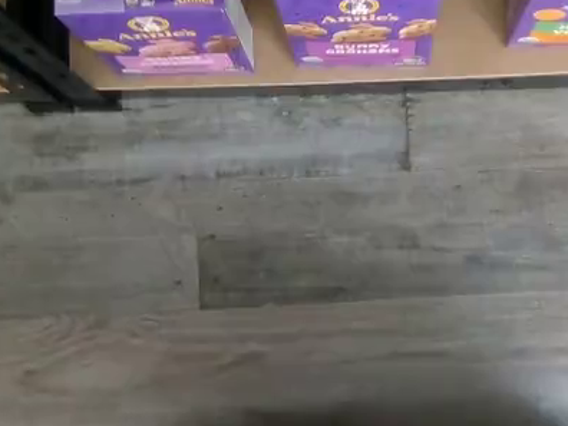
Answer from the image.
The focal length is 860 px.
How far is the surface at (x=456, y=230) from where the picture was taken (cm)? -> 94.1 centimeters.
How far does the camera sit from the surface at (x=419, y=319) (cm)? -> 93.0 centimeters.
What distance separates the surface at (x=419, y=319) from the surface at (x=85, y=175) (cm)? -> 40.5 centimeters.
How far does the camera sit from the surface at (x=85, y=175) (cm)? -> 99.8 centimeters.
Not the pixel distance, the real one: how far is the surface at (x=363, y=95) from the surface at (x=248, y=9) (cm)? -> 15.6 centimeters.
